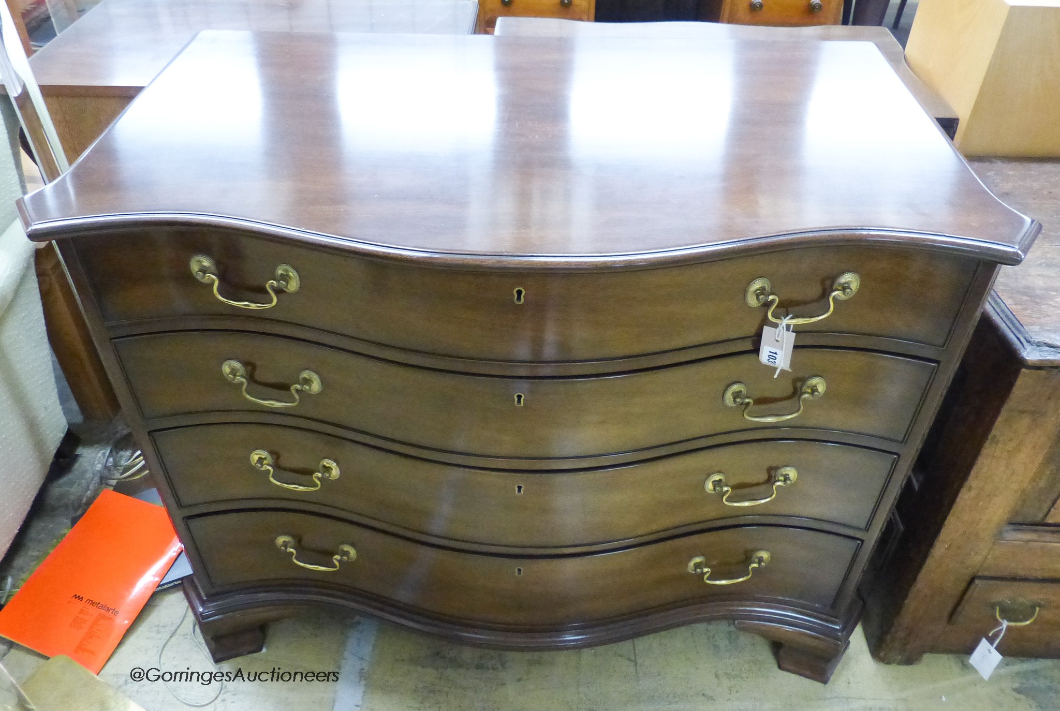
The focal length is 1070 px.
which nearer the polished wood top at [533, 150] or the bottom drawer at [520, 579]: The polished wood top
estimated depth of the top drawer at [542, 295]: 1.1 m
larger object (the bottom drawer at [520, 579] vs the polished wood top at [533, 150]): The polished wood top
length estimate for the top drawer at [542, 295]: 0.9 m
